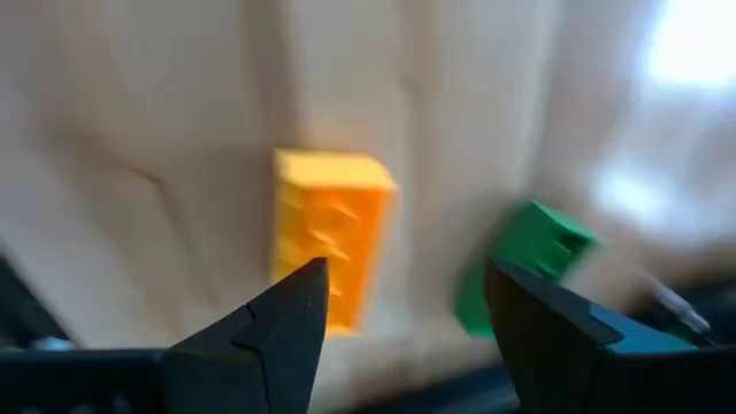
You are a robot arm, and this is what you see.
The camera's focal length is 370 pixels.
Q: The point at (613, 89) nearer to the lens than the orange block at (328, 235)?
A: No
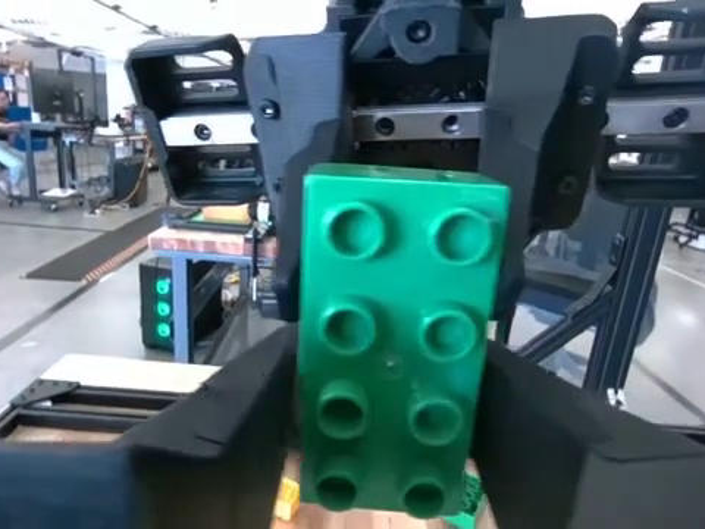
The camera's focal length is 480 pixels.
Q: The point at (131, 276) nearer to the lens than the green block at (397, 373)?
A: No
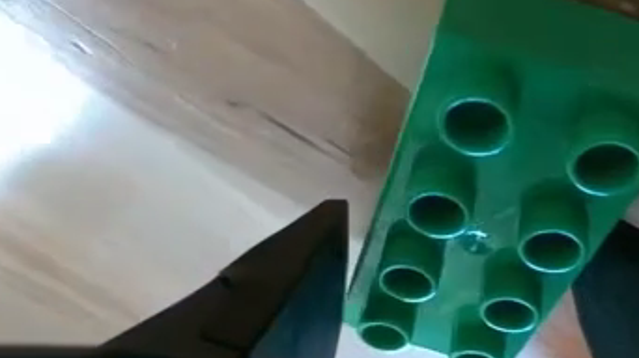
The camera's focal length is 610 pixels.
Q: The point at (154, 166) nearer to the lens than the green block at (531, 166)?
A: No
